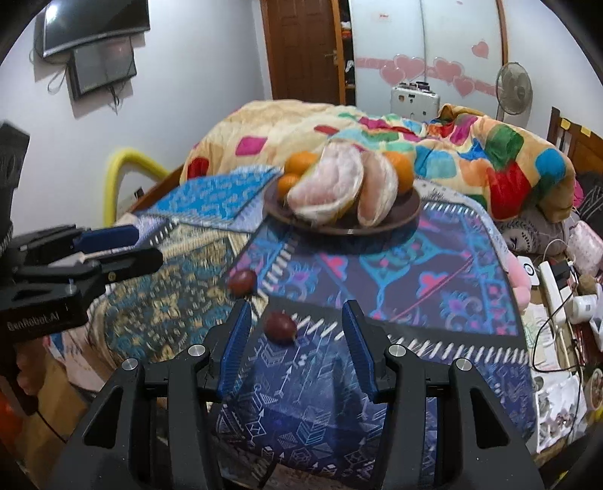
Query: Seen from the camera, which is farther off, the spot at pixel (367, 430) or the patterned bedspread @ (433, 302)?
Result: the patterned bedspread @ (433, 302)
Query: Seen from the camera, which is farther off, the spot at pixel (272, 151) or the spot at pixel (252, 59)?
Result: the spot at pixel (252, 59)
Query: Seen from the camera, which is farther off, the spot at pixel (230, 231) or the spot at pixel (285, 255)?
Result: the spot at pixel (230, 231)
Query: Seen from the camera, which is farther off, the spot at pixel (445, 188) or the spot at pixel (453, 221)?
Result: the spot at pixel (445, 188)
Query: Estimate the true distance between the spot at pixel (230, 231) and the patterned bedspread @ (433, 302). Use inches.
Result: 8.8 inches
